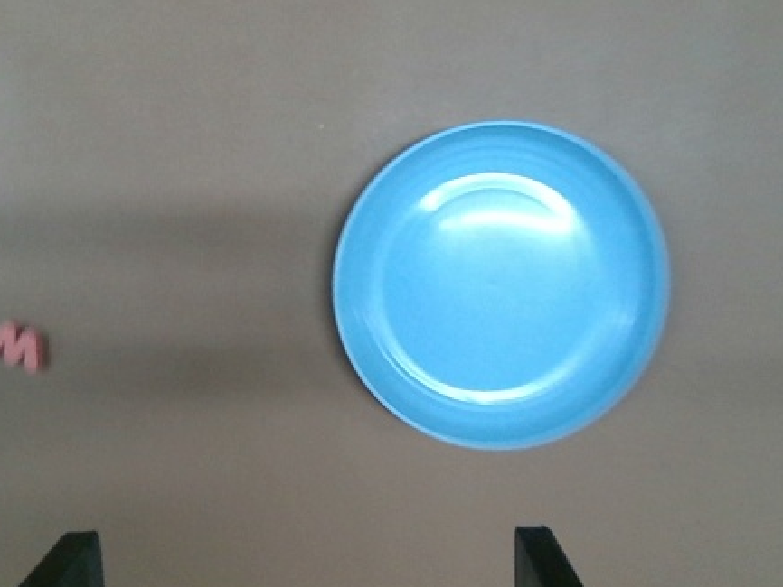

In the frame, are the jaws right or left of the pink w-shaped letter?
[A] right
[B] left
[A] right
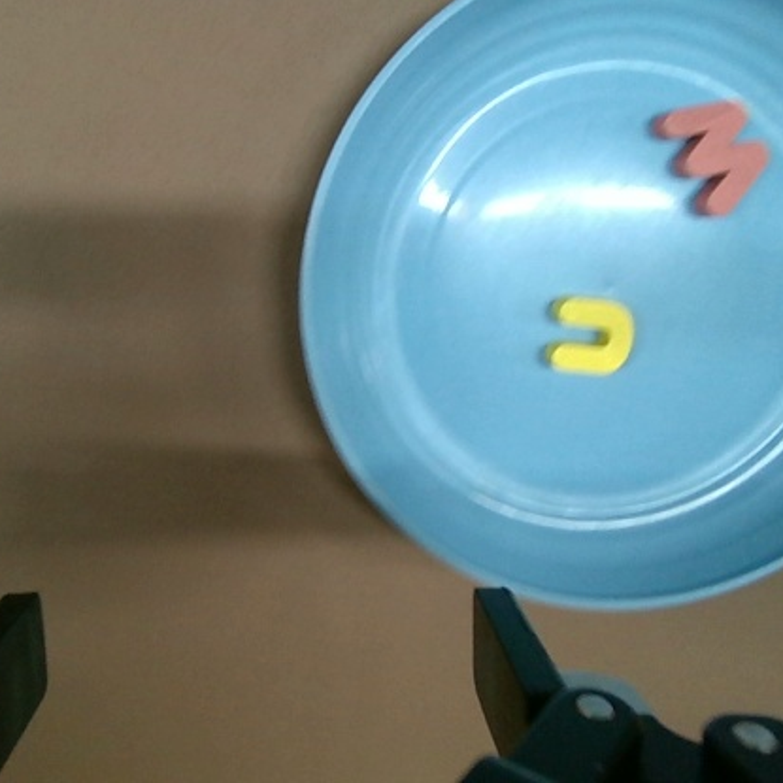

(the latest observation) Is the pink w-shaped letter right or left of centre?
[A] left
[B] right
[B] right
